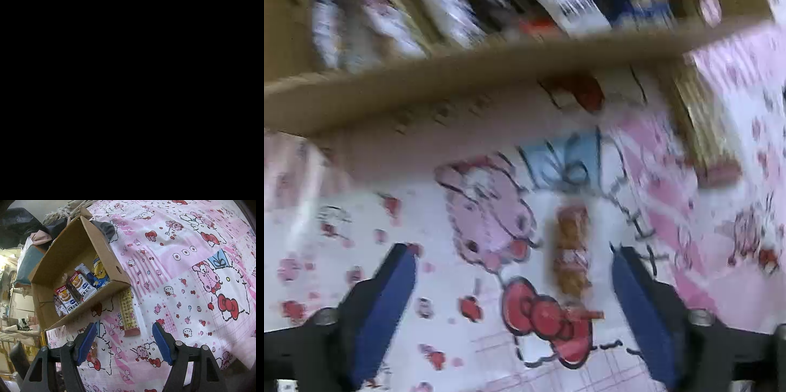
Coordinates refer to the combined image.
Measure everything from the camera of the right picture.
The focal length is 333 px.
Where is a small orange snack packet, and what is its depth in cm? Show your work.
Location: (571, 250)
Opposite edges: (569, 205), (571, 300)
Span in the image = sqrt((571 - 569)**2 + (300 - 205)**2) = 95 px
Physical span ~ 5.2 cm
Depth = focal length * physical span / span in the image = 333 * 5.2 / 95 = 18.2 cm
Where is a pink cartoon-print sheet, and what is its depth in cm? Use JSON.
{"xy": [295, 250], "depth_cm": 15.0}
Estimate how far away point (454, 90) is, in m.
0.164
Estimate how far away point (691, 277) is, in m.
0.173
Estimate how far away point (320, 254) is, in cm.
15.3
